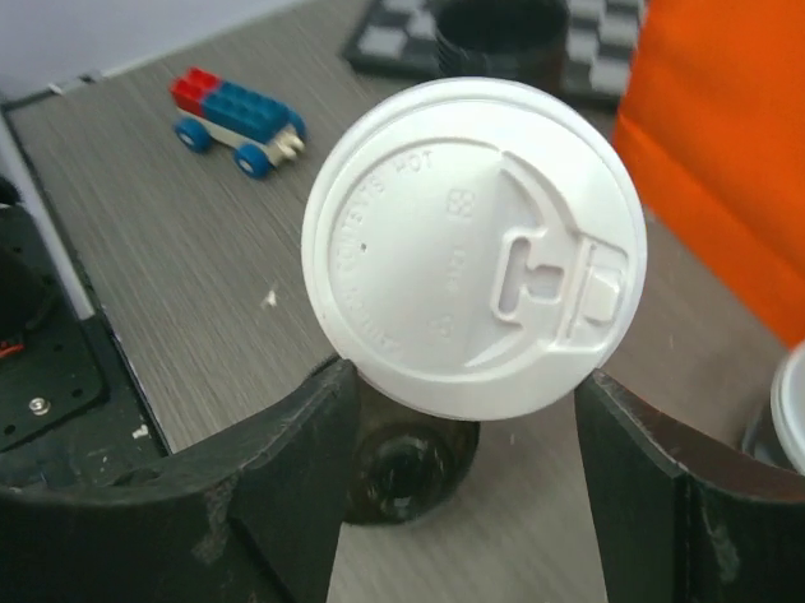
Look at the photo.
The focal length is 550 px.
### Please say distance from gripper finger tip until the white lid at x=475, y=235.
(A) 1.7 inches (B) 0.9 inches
(A) 1.7 inches

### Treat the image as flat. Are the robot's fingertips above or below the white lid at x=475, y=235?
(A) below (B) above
(A) below

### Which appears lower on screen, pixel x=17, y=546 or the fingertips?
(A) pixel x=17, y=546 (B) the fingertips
(A) pixel x=17, y=546

